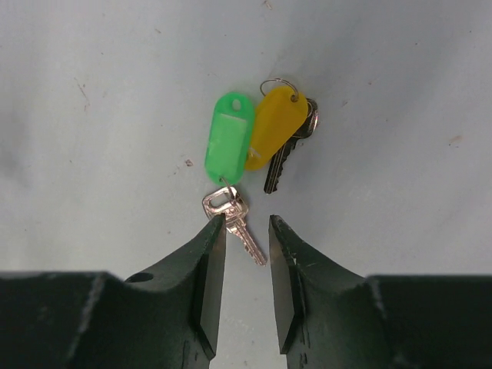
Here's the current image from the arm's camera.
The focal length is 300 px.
### Tell me how long the green-tagged key located at x=233, y=121 is, end to end. Tell me briefly.
It measures roughly 2.0 inches.

### Estimate how far the green-tagged key located at x=233, y=121 lies from the metal key located at x=308, y=127 in the physical scene. Tell me briefly.
Best guess: 1.5 inches.

### How far away does the metal key located at x=308, y=127 sit from the point where this was shot? Tell me briefly.
Close to 6.1 inches.

### Estimate the camera's range to the green-tagged key located at x=233, y=121. Tell me briefly.
Around 6.2 inches.

### How wide is the yellow key located at x=280, y=115, for grasping purposes? Tell me briefly.
The yellow key located at x=280, y=115: about 0.8 inches.

### Along the viewing direction, how far away is the yellow key located at x=280, y=115? Tell me briefly.
It's roughly 5.9 inches from the lens.

### How much length does the yellow key located at x=280, y=115 have? Tell me briefly.
1.5 inches end to end.

